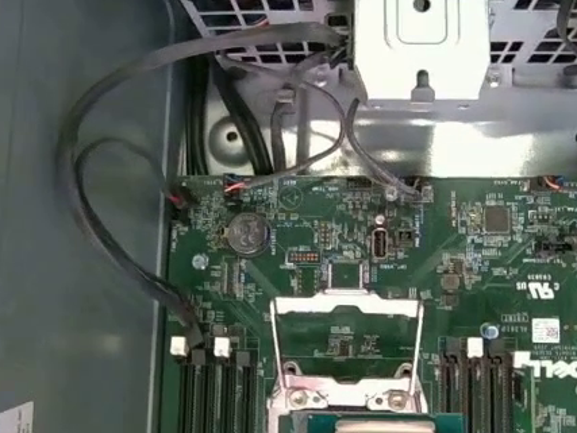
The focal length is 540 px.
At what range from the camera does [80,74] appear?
196 millimetres

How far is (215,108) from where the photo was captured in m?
0.30

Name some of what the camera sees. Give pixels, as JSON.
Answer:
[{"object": "cpu cover", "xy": [346, 304]}]

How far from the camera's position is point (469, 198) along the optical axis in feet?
0.85

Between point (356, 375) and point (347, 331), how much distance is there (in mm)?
22

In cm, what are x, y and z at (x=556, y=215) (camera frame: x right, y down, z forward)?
(13.2, -0.1, 25.1)

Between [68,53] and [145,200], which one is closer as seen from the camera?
[68,53]

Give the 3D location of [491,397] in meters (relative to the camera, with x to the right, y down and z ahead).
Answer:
(0.094, 0.084, 0.237)

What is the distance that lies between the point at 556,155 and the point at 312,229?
0.13m

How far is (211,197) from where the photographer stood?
27.6cm

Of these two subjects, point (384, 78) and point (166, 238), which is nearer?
point (384, 78)

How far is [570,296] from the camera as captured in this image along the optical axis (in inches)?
9.60

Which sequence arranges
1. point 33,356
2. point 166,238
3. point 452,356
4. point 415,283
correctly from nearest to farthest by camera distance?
point 33,356
point 452,356
point 415,283
point 166,238

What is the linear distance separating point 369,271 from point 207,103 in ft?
0.43

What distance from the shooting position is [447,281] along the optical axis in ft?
0.82

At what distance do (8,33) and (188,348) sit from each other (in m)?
0.15

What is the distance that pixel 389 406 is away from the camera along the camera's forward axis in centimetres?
24.1

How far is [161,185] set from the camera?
0.26m
